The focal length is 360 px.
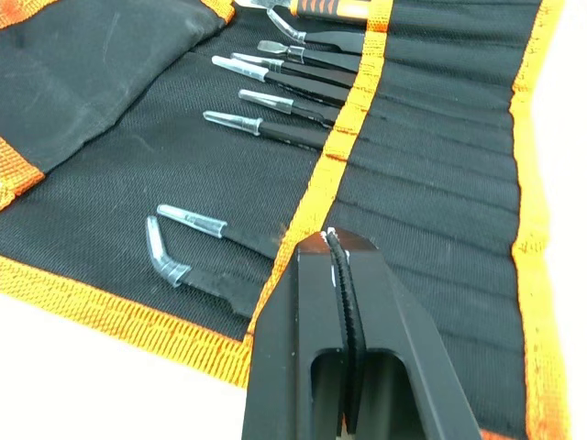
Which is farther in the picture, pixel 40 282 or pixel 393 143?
pixel 393 143

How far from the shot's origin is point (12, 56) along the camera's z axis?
149mm

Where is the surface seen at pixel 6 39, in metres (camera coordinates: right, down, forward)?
(-0.125, -0.076, 0.154)

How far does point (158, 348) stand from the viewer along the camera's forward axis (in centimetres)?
9.2

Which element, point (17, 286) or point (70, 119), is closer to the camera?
point (17, 286)

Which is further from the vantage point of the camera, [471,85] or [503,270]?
[471,85]

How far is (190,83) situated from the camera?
150 millimetres

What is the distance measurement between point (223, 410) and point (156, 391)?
17mm

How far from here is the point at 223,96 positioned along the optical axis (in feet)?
0.48

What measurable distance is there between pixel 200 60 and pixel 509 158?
134mm

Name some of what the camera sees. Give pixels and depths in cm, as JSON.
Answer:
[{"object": "tweezers", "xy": [279, 104], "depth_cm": 14.2}]

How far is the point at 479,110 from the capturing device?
5.93 inches

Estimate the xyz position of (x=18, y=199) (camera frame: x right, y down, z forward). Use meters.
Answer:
(-0.088, -0.006, 0.113)

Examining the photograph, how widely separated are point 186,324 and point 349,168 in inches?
2.84

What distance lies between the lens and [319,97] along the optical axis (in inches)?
5.80

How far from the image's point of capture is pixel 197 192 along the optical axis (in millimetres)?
119

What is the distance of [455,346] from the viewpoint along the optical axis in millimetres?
91
